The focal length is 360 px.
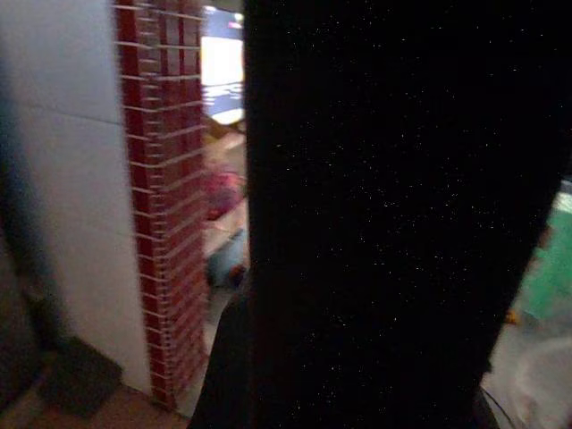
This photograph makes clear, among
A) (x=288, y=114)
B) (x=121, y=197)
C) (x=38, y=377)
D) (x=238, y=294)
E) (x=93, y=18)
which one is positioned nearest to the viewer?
(x=288, y=114)

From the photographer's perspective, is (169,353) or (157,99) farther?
(169,353)

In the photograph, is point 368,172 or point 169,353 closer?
point 368,172

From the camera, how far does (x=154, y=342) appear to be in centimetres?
81.0

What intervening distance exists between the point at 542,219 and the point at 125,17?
2.038 ft

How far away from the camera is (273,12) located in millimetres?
47

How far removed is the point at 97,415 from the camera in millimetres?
878

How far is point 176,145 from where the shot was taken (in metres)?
0.650

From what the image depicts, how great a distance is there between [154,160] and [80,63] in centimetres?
19.8

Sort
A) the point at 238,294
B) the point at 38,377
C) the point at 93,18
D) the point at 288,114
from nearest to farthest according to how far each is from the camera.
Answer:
the point at 288,114
the point at 238,294
the point at 93,18
the point at 38,377

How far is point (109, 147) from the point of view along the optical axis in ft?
2.131

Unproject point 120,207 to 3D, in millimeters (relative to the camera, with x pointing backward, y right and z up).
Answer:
(-700, -324, 5)

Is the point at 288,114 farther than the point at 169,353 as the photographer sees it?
No

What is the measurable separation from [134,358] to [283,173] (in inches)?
38.77

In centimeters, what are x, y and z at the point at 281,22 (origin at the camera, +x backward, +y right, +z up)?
(-4.7, -0.1, 2.5)

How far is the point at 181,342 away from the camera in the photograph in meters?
0.841

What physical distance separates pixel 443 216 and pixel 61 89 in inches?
29.72

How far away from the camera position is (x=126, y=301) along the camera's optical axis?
31.81 inches

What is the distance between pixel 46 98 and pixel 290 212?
77.9 centimetres

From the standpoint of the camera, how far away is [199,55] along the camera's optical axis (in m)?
0.656

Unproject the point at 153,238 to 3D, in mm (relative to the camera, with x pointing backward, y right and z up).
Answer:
(-682, -253, -52)

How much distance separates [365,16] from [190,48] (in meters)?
0.657

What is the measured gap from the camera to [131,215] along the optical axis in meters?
0.689
